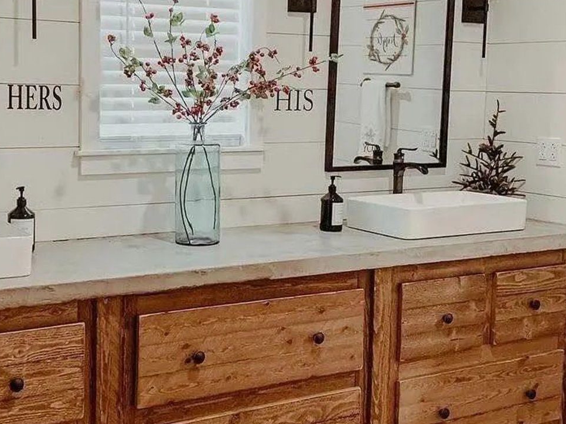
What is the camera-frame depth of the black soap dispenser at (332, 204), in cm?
321.5
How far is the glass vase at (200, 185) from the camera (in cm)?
296.5
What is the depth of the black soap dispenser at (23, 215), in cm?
274.6
